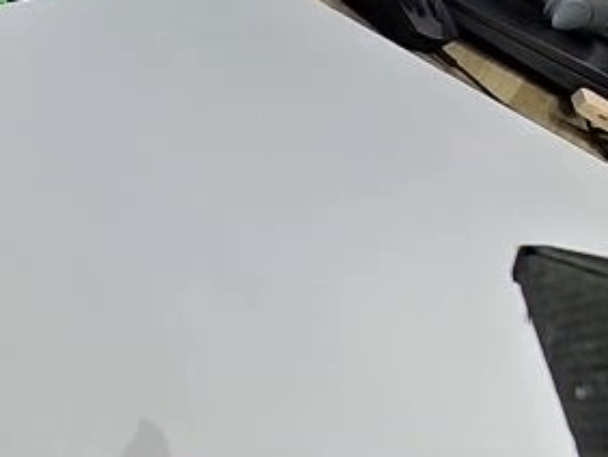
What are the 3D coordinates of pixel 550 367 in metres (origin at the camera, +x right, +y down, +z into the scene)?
(0.033, 0.019, 0.094)

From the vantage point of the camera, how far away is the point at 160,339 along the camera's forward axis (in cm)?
17.7

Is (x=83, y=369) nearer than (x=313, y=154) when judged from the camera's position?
Yes

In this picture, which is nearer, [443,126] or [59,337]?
[59,337]

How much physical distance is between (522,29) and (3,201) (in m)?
0.428

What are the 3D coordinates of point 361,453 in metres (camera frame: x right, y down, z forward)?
(0.015, 0.060, 0.177)

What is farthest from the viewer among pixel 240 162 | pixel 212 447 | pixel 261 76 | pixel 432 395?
pixel 261 76

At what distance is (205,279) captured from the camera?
0.203m

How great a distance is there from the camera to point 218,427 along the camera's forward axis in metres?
0.164

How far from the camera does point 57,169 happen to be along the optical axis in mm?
213

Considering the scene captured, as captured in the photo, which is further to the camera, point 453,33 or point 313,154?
point 453,33

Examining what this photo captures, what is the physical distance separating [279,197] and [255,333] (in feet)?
0.243

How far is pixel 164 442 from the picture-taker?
0.154m

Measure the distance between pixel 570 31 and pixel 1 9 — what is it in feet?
1.415

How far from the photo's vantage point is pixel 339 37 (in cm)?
41.1

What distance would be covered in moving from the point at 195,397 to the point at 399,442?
0.195 feet

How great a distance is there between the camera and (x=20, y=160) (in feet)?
0.687

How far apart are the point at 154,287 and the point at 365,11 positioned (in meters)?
0.347

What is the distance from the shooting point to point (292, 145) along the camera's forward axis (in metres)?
0.291

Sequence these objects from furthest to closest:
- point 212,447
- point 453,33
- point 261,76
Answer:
point 453,33 > point 261,76 > point 212,447

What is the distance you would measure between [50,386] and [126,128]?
12.6 cm

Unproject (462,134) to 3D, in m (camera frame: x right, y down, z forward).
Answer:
(0.083, -0.050, 0.369)

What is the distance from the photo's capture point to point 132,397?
0.159 m
